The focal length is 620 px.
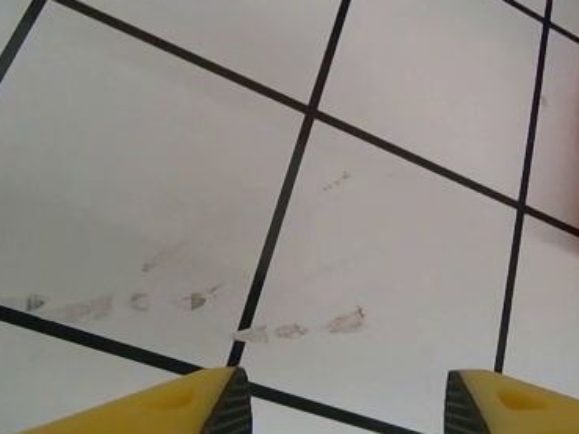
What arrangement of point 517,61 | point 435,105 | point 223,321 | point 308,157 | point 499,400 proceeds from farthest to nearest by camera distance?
point 517,61 > point 435,105 > point 308,157 > point 223,321 > point 499,400

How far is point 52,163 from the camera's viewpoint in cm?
19.7

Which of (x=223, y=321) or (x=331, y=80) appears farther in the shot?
(x=331, y=80)

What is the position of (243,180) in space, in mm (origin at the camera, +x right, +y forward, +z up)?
(-15, 217, 13)

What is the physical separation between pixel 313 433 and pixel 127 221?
0.090 meters

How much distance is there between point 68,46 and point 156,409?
160 millimetres

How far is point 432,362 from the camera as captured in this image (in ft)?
0.741

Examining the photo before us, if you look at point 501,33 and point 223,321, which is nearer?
point 223,321

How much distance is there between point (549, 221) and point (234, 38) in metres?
0.153

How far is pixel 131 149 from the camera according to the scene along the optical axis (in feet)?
0.675

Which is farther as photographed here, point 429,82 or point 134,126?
point 429,82

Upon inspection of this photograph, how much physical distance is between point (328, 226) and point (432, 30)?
0.342 ft

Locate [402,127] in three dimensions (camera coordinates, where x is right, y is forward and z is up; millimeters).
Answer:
(45, 244, 36)

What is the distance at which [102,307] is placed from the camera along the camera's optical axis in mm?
193

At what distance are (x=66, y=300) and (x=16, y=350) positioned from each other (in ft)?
0.060

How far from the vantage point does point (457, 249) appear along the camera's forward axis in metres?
0.240

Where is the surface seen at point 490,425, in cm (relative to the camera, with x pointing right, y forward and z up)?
(2.4, 7.3, -2.4)

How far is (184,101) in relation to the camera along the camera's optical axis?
0.707 feet

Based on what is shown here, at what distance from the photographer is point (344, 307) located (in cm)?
21.9

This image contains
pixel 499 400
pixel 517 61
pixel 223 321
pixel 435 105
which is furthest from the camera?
pixel 517 61

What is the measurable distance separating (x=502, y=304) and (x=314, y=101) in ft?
0.358

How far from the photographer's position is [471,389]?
0.082 metres

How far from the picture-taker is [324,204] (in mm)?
225
